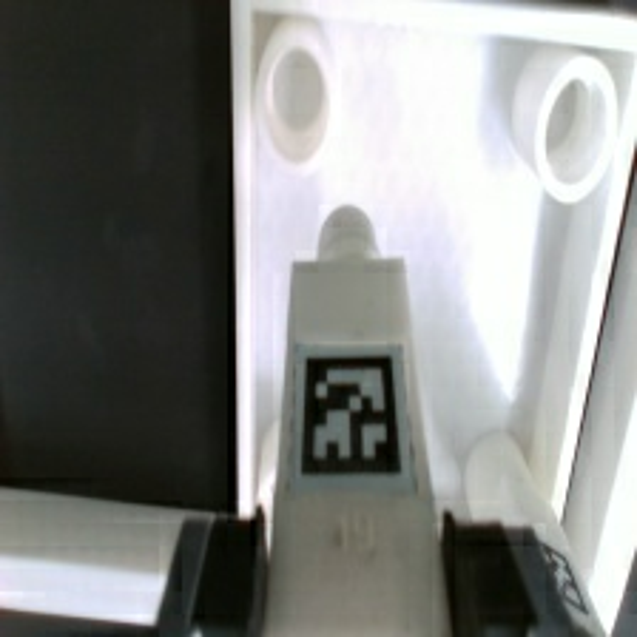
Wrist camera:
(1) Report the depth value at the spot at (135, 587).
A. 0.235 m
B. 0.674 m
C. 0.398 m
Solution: A. 0.235 m
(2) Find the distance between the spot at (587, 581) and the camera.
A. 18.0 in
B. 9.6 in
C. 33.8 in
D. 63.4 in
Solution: B. 9.6 in
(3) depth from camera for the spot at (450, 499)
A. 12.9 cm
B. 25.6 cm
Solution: B. 25.6 cm
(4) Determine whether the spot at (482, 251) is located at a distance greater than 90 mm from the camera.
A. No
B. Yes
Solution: B. Yes
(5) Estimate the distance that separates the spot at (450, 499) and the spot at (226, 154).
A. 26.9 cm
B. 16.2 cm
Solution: B. 16.2 cm
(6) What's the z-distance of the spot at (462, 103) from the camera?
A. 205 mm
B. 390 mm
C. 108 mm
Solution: A. 205 mm
